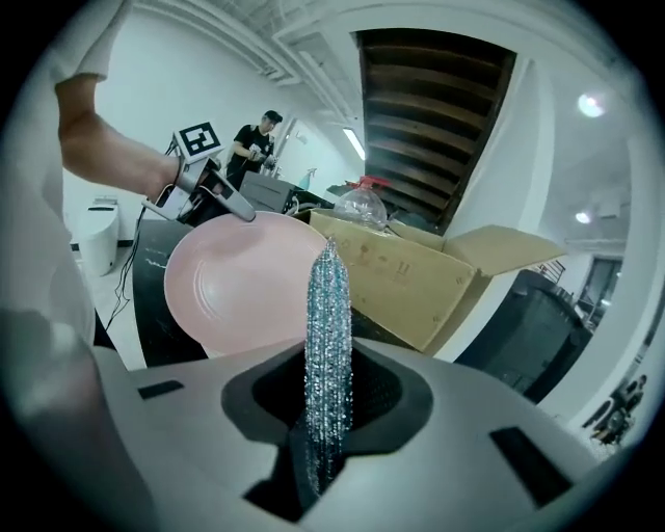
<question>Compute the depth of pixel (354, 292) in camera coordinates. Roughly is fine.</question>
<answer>20 in</answer>
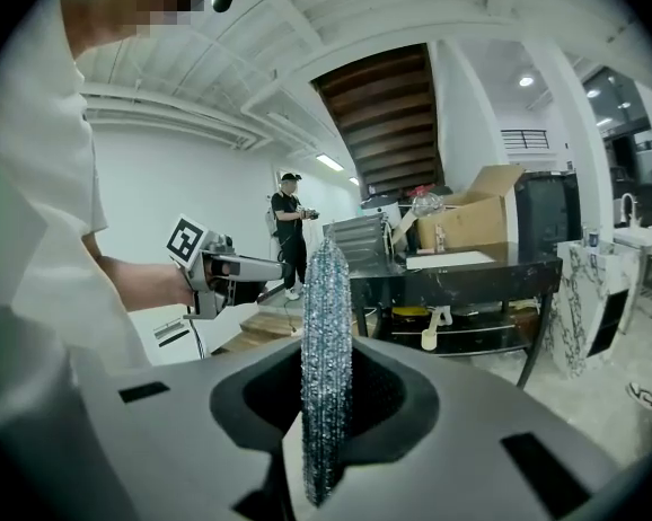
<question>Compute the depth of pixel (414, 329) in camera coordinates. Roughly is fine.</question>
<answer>40 in</answer>
